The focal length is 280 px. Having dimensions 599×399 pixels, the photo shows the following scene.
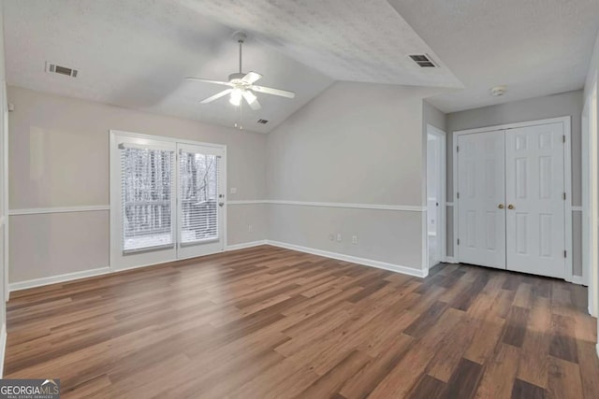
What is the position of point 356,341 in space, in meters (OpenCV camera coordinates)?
(0.46, 1.16, 2.26)

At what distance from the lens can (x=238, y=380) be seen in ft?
5.90

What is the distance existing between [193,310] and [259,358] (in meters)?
1.15

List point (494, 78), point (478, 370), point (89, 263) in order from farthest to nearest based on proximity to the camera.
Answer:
point (89, 263)
point (494, 78)
point (478, 370)

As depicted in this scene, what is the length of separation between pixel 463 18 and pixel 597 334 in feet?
8.77

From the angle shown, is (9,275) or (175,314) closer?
(175,314)

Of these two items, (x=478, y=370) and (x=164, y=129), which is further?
(x=164, y=129)

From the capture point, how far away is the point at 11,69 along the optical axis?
314 cm

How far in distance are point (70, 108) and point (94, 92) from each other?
0.42 metres

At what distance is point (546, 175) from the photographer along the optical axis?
3.77 meters

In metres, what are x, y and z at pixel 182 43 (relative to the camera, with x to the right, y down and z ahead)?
(-1.37, -1.83, 3.23)

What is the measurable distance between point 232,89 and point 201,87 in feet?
4.29

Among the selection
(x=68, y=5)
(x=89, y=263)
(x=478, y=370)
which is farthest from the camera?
(x=89, y=263)

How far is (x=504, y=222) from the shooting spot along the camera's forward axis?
161 inches

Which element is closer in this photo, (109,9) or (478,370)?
(478,370)

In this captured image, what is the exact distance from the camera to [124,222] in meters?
4.30

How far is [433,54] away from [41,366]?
13.5ft

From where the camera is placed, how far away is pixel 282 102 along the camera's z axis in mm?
5066

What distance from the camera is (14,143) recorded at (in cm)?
340

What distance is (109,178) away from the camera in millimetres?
4152

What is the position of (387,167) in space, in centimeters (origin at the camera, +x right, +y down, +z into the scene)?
(134, -49, 424)

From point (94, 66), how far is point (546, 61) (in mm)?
4924

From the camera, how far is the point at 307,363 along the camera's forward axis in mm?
1972
